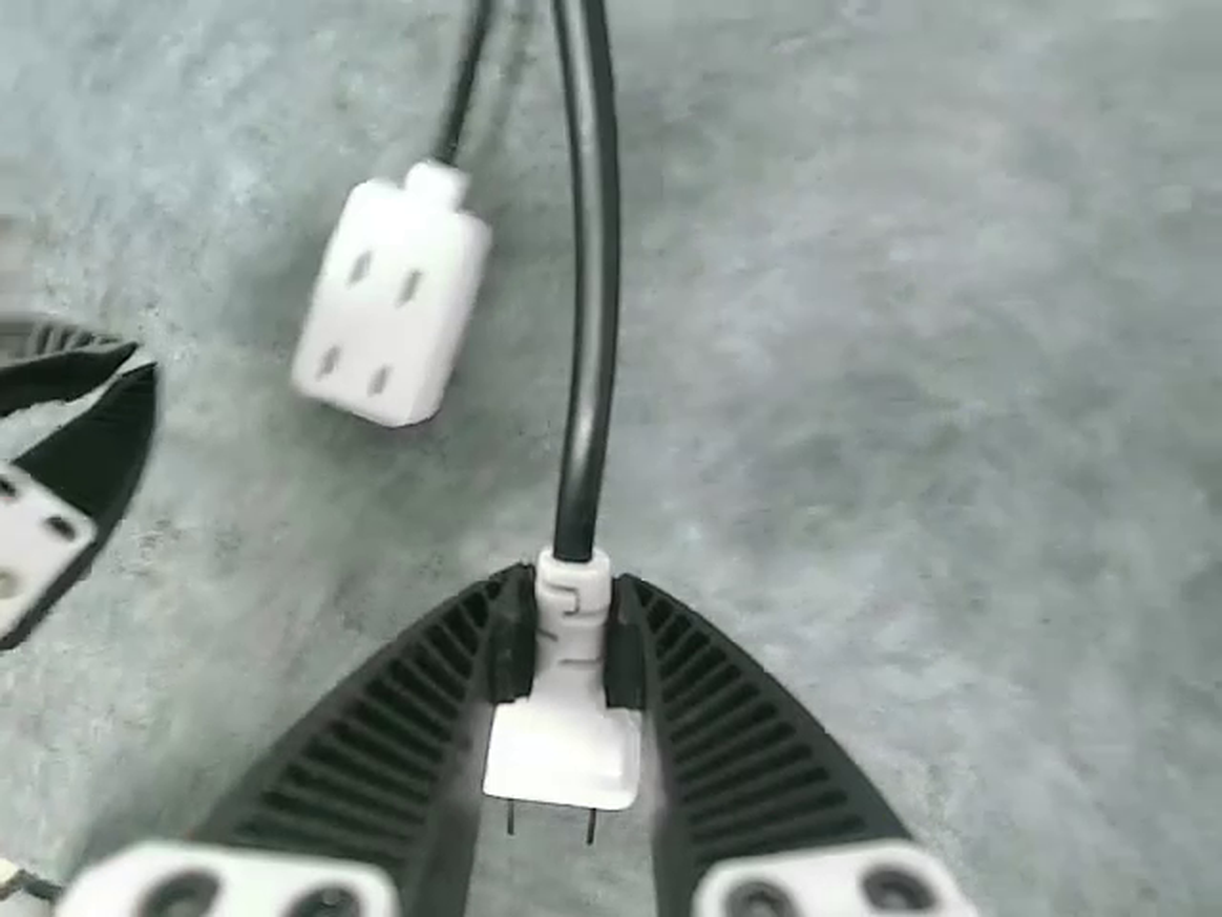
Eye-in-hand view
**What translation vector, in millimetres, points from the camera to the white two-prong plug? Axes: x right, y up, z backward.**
(-10, -38, -128)

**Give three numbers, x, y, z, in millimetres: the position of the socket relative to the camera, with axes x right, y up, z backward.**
(-52, 34, -191)

